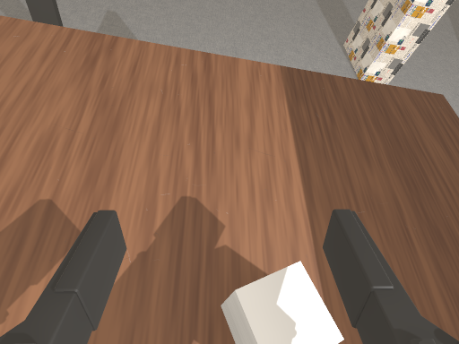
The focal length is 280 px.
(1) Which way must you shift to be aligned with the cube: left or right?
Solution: Right.
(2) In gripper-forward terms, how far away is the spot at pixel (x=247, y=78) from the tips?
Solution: 20.2 cm.
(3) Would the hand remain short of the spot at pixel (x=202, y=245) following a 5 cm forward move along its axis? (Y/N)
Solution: N.
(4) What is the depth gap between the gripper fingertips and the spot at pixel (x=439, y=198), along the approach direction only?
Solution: 9.7 cm.
